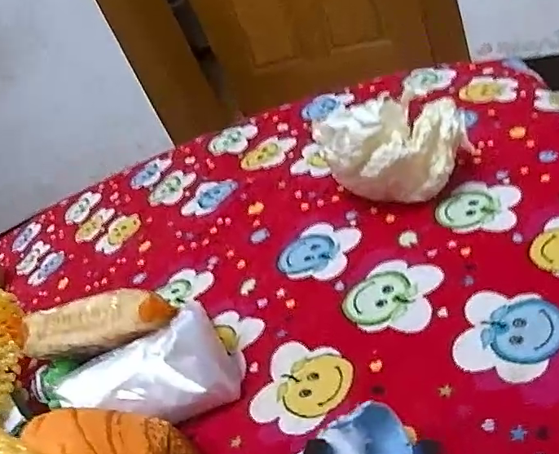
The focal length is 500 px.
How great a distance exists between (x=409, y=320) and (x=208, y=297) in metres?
0.100

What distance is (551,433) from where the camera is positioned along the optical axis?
115 mm

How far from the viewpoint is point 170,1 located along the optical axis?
1796 mm

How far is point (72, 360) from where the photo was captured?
0.218 m

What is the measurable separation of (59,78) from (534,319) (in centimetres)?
174.2

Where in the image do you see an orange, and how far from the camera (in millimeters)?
(116, 447), 138 millimeters

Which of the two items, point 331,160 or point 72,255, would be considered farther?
point 72,255

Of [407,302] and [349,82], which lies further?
[349,82]

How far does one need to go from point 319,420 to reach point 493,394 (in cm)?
5.7

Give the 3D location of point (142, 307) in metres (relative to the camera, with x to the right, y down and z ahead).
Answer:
(-0.052, 0.028, 0.180)

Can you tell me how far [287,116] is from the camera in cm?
36.8

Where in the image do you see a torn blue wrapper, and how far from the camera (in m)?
(376, 429), 0.122 m

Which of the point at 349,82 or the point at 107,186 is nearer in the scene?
the point at 107,186

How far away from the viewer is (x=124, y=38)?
1457 millimetres

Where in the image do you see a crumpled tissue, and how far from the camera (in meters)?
[391, 153], 0.203 meters

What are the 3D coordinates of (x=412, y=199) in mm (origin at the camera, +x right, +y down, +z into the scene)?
(59, -13, 218)

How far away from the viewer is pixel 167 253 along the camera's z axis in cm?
27.9

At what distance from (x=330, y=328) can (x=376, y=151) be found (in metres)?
0.077

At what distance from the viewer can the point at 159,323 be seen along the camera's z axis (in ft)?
0.592

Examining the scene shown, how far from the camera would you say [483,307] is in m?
0.161
